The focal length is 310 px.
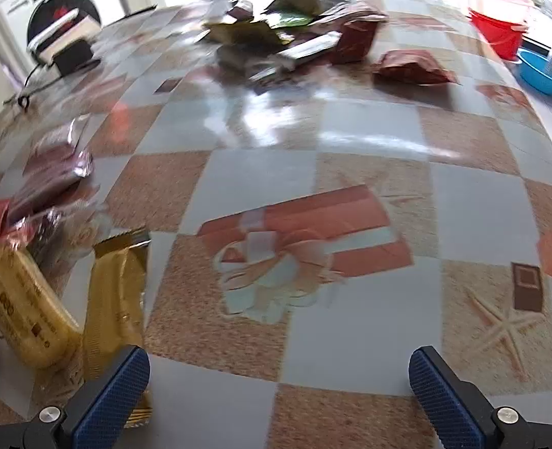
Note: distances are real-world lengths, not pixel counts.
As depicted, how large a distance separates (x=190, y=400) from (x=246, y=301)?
5.0 cm

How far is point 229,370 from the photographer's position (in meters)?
0.118

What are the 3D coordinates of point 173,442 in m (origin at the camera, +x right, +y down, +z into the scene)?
(-0.043, 0.088, 0.101)

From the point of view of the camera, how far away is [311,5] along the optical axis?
0.314 meters

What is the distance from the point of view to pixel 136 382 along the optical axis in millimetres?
94

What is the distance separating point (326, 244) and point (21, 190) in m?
0.238

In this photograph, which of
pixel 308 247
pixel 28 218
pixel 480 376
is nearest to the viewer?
pixel 480 376

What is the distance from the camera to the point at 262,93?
22.7 cm

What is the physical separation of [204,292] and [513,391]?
148mm

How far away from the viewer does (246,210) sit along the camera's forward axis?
0.163 m

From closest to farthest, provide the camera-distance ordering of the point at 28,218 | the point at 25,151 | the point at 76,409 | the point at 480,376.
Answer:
the point at 76,409, the point at 480,376, the point at 28,218, the point at 25,151

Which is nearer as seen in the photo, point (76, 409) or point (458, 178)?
point (76, 409)

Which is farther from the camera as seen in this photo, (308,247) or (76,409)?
(308,247)

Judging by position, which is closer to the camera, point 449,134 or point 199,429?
point 199,429

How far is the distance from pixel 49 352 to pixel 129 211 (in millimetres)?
94

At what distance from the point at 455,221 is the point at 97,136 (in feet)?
0.898

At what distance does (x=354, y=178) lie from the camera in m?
0.166

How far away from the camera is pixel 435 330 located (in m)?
0.115

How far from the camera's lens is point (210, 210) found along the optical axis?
16.6cm

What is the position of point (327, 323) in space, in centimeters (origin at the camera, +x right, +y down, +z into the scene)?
(2.1, 4.0, 12.4)

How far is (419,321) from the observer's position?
0.388 ft

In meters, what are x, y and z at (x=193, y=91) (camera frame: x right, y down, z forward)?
(-0.070, -0.114, 0.246)

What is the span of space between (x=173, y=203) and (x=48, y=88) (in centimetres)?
41.6
